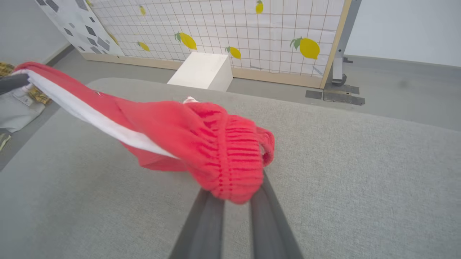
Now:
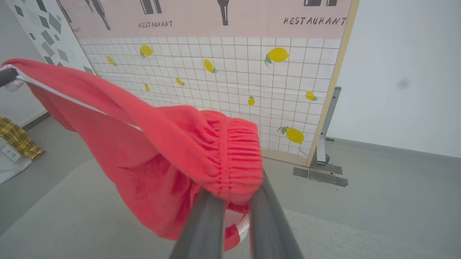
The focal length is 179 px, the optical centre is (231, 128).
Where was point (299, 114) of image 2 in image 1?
[316, 19]
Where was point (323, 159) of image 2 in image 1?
[340, 77]
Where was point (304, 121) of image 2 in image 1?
[320, 28]
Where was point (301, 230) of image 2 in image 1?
[315, 114]
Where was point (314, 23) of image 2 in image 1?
out of view
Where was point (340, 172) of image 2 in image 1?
[357, 92]
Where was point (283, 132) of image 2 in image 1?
[296, 46]
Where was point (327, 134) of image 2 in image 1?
[345, 51]
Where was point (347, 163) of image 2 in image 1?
[365, 82]
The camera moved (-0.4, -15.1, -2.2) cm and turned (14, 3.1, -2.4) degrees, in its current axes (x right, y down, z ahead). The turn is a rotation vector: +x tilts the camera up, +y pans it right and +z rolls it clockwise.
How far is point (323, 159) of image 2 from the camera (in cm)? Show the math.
Same point in image 1: (340, 77)
Lens distortion: small
Corrected for the turn = (340, 77) rotated by (-14, -3.1, 2.4) degrees = (325, 127)
Parallax in y = 127 − 159 = -32 px
Pixels from centre = 127 − 128 = -1 px
Depth = (focal length × move down − pixels from centre × move ahead) / parallax = (179 × (-15.1) − (-1) × (-2.2)) / (-32) = (-2702.9 − 2.2) / (-32) = -2705.1 / (-32) = 84.5 cm
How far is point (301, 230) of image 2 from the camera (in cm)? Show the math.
Same point in image 1: (315, 114)
Lens distortion: small
Corrected for the turn = (315, 114) rotated by (-14, -3.1, 2.4) degrees = (304, 161)
Parallax in y = 161 − 230 = -69 px
Pixels from centre = 161 − 128 = 33 px
Depth = (focal length × move down − pixels from centre × move ahead) / parallax = (179 × (-15.1) − 33 × (-2.2)) / (-69) = (-2702.9 − (-72.6)) / (-69) = -2630.3 / (-69) = 38.1 cm
